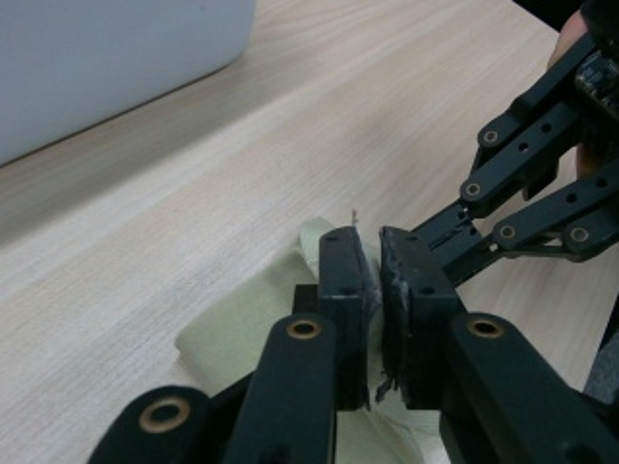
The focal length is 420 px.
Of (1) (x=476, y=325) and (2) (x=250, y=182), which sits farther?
(2) (x=250, y=182)

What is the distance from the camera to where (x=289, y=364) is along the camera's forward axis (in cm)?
6.2

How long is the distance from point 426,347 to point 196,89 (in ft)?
0.63

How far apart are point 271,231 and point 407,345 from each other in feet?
0.39

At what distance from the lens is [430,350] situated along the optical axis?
75 millimetres

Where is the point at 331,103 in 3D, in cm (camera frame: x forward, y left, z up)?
(24.2, -1.3, 7.4)

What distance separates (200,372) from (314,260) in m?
0.06

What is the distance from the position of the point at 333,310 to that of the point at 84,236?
0.423ft

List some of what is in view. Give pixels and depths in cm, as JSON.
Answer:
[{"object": "sock", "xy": [244, 327], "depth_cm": 16.3}]

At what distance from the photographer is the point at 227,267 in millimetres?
175

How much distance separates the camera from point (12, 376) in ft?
0.45

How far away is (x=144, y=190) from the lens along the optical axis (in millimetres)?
184

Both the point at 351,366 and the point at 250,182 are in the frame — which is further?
the point at 250,182

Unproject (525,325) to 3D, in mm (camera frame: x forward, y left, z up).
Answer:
(193, -103, -45)

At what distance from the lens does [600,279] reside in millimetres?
220

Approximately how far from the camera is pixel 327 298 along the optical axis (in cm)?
7.8

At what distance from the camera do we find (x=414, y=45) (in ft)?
0.97

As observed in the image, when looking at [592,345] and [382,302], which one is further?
[592,345]
